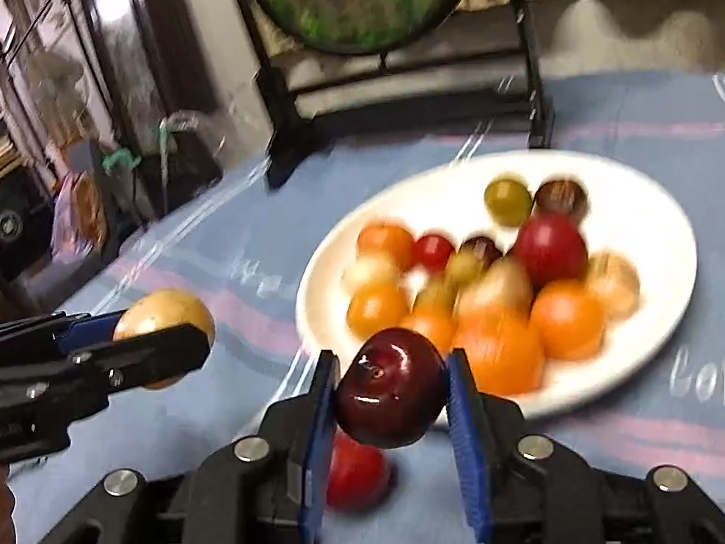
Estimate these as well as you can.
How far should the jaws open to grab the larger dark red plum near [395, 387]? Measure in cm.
2.5 cm
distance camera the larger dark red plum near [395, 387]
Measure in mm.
105 mm
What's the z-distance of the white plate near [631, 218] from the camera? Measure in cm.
28.0 cm
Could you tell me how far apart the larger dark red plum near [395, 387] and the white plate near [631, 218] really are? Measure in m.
0.244 m
